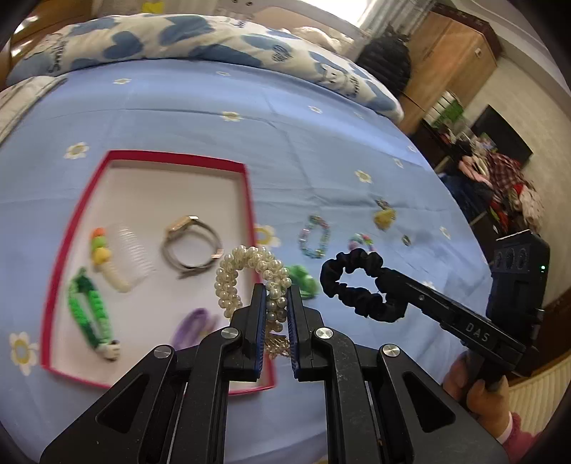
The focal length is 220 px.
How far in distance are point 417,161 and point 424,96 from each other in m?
1.523

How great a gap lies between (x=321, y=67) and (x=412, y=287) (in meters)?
0.959

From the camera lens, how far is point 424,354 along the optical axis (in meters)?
0.247

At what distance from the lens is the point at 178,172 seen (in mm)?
281

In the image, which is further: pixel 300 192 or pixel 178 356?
pixel 300 192

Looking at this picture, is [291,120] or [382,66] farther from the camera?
[382,66]

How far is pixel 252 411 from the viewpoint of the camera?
15.1cm

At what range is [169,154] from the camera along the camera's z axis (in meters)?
0.267

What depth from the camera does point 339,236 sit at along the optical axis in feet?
1.079

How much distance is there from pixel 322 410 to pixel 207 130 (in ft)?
1.469

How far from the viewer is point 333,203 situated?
37.0 centimetres

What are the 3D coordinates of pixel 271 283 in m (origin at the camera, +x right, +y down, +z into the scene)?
(-0.002, 0.026, 0.119)

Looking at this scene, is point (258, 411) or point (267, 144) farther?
point (267, 144)

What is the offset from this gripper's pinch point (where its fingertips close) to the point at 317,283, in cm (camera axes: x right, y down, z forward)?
(5.2, 2.4, 13.4)

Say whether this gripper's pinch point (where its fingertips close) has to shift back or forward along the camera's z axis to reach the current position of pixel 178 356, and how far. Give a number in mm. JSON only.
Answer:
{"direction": "back", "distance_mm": 63}

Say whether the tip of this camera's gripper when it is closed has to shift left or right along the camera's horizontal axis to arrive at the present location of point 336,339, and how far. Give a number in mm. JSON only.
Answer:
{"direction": "right", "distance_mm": 23}

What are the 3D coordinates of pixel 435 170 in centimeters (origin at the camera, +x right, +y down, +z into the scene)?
(148.7, -60.8, 158.8)

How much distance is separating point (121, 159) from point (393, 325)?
45.2cm

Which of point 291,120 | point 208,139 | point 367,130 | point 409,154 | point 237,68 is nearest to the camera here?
point 208,139

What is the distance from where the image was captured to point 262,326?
8.7 cm

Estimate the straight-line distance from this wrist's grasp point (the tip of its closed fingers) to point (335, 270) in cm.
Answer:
8.6

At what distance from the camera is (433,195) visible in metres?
0.637

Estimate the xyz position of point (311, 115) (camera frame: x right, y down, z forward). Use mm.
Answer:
(105, -348, 569)

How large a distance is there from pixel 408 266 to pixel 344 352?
363 mm

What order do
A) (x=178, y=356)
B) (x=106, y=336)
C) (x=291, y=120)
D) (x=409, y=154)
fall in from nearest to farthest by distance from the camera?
(x=178, y=356)
(x=106, y=336)
(x=291, y=120)
(x=409, y=154)

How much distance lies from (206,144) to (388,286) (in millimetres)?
335

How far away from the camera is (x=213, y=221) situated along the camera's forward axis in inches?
10.25
